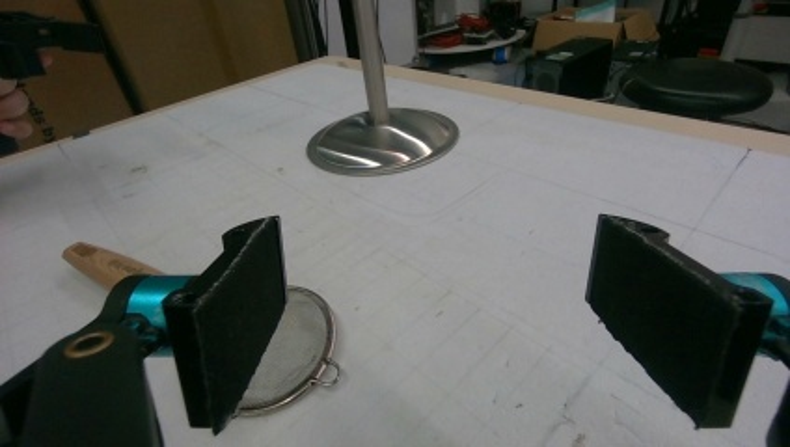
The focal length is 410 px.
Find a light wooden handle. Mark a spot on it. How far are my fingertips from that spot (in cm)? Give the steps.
Where the fingertips would meet: pixel (426, 246), depth ≈ 11.2 cm
Light wooden handle: pixel (105, 265), depth ≈ 24.3 cm
Ahead = object depth - fingertip depth = 24.3 - 11.2 = 13.1 cm
Right of the fingertips ≈ -18.4 cm
Down from the fingertips ≈ 1.9 cm
Total distance = sqrt(ahead^2 + right^2 + down^2) = sqrt(13.1^2 + (-18.4)^2 + 1.9^2) = 22.7 cm
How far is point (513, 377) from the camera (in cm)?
17.6
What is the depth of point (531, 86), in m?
1.750
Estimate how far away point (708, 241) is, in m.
0.231
